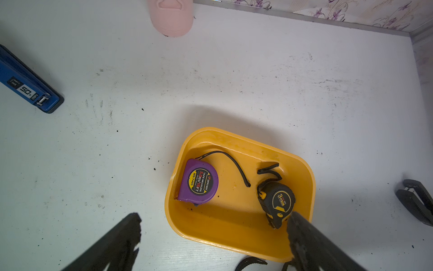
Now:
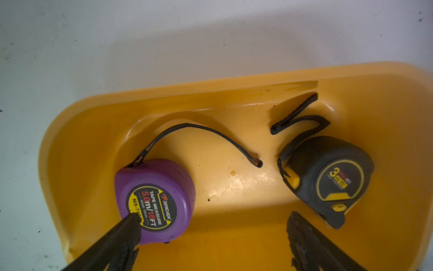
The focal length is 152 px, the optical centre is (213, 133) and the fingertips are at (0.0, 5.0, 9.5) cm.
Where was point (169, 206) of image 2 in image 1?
[209, 183]
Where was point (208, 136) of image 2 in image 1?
[229, 163]
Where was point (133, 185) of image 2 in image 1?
[197, 166]
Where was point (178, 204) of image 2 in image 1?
[214, 184]
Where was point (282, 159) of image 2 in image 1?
[260, 187]
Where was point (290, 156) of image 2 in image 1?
[263, 186]
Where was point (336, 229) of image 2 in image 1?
[276, 229]
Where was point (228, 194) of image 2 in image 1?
[229, 197]
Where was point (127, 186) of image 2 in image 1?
[194, 166]
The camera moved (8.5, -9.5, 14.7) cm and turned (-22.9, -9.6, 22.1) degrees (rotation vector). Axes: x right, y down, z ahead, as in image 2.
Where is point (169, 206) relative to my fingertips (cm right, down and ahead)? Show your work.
Match in image 1: (209, 183)
Lens distortion: small
Without the rotation = (209, 183) rotated by (22.9, 9.6, -22.1) degrees = (241, 115)
Disparity in y = 115 - 206 = -91 px
Pixels from centre = 115 - 133 = -18 px
Depth = (focal length * move down - pixels from centre * move ahead) / disparity = (152 * (-9.5) - (-18) * 14.7) / (-91) = (-1444 - (-264.6)) / (-91) = -1179.4 / (-91) = 13.0 cm
Right of the camera ~ -3.8 cm
Down from the camera ~ 5.9 cm
Offset = (right, down, depth) - fingertips = (-3.8, 5.9, 13.0) - (0.0, 5.0, 9.5) = (-3.8, 0.9, 3.5) cm
Is that point where the fingertips would close? no
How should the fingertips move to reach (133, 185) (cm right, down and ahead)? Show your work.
Match in image 1: (197, 166)
Lens distortion: small
Without the rotation = (197, 166) rotated by (22.9, 9.6, -22.1) degrees = (224, 104)
Disparity in x = 224 - 133 = 91 px
Pixels from centre = 224 - 213 = 11 px
Depth = (focal length * move right - pixels from centre * move ahead) / disparity = (152 * 8.5 - 11 * 14.7) / 91 = (1292 - 161.7) / 91 = 1130.3 / 91 = 12.4 cm
Right of the camera ~ -6.6 cm
Down from the camera ~ 4.0 cm
Offset = (right, down, depth) - fingertips = (-6.6, 4.0, 12.4) - (0.0, 5.0, 9.5) = (-6.6, -1.0, 2.9) cm
Is that point where the fingertips would close? no
